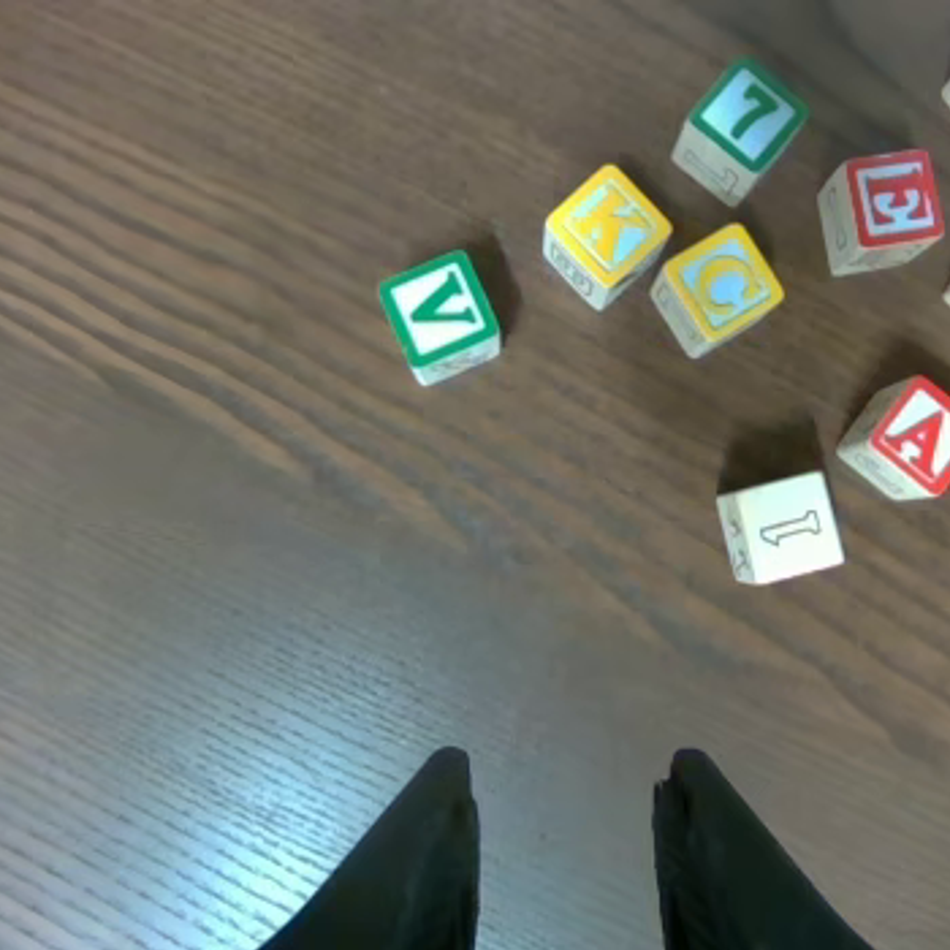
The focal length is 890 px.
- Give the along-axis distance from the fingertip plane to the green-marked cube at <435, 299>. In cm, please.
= 20.2
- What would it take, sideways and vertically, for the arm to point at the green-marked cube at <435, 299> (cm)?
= left: 3.9, up: 0.4
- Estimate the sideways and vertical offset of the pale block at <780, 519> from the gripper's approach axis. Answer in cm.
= right: 6.9, down: 5.8
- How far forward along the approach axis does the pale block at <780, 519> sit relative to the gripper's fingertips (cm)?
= 17.4
